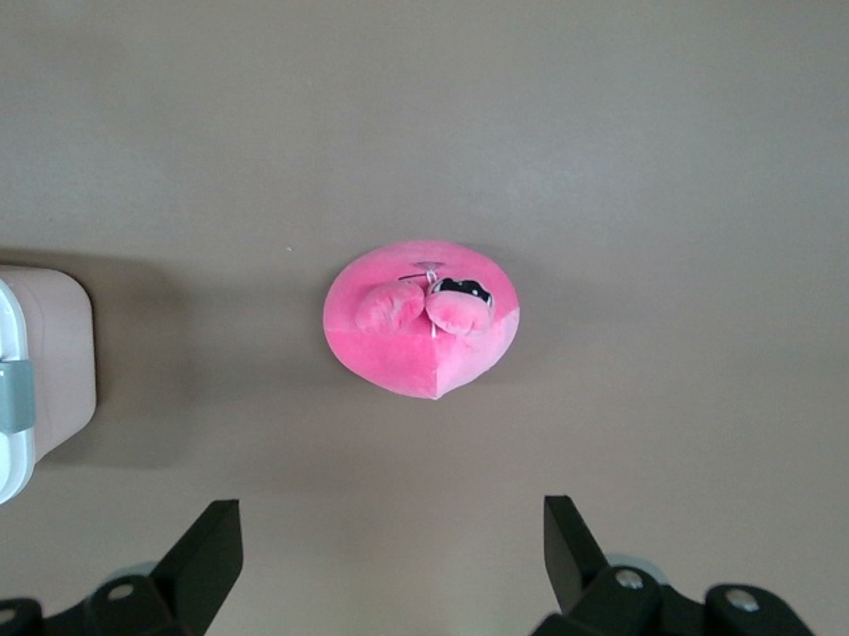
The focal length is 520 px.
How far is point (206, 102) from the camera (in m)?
0.538
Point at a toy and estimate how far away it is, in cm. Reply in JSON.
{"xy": [422, 312], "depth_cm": 41.4}
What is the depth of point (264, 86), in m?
0.533
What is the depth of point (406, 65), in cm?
52.4
